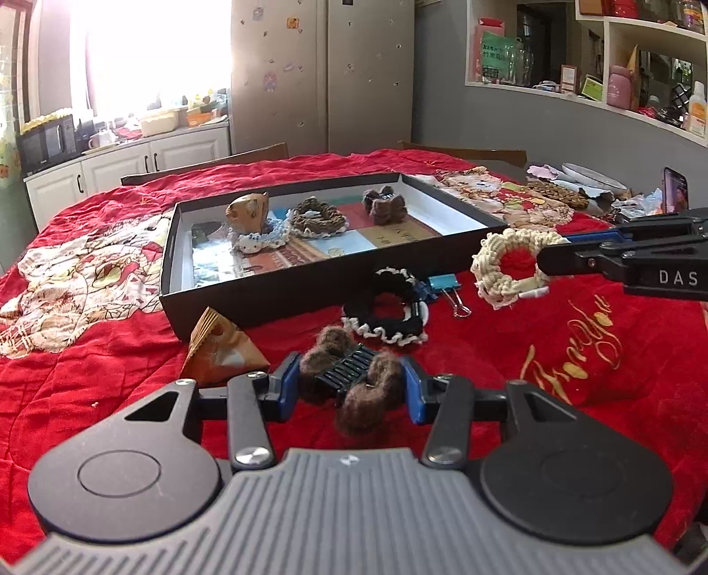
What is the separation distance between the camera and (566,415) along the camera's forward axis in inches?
2.71

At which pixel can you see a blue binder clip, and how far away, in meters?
[445, 283], 0.275 meters

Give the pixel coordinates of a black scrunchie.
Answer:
(385, 314)

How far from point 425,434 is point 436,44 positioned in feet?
5.785

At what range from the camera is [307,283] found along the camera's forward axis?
9.37 inches

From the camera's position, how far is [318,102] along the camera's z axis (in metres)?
1.372

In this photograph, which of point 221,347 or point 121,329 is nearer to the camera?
point 221,347

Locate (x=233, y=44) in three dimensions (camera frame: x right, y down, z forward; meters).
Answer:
(-0.504, -1.023, 1.083)

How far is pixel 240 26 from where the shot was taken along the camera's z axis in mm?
1046

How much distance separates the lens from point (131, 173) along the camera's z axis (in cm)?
147.1

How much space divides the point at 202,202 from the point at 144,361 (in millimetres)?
235

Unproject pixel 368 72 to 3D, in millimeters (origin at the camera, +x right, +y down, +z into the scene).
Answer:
(87, -1015, 1369)

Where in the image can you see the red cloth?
(575, 354)

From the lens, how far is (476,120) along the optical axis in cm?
125.6

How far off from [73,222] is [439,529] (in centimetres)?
66.8

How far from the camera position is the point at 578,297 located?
0.266 metres

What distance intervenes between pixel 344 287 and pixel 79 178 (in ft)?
6.471

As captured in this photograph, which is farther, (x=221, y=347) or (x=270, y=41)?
(x=270, y=41)

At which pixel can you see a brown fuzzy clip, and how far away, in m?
[350, 385], 0.132 m

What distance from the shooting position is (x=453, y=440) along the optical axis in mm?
66

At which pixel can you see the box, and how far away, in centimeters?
[310,288], 24.1 centimeters

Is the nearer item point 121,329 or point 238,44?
point 121,329
